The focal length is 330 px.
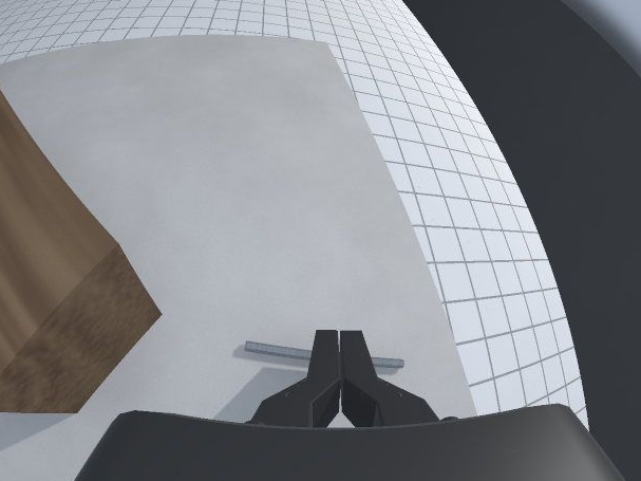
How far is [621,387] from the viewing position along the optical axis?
0.839 ft

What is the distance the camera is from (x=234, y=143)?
153mm

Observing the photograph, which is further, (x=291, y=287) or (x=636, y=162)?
(x=636, y=162)

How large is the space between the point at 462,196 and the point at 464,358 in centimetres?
9.8

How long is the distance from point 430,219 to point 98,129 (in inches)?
7.14

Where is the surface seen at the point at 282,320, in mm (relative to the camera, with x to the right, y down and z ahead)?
(-14, 30, 120)

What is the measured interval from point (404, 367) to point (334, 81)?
0.177m

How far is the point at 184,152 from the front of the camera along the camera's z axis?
0.143 m

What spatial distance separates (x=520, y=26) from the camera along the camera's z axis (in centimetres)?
40.4

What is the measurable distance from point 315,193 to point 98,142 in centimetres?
11.3

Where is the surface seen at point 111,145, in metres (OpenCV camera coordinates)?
(-0.102, -0.046, 0.133)

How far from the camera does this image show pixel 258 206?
0.140m

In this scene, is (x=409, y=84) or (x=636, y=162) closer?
(x=409, y=84)

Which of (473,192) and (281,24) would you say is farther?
(281,24)

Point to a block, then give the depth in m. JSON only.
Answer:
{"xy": [13, 260], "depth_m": 0.049}

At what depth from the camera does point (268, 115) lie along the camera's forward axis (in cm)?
16.9

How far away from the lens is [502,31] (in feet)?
1.462

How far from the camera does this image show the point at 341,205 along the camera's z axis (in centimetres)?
15.3
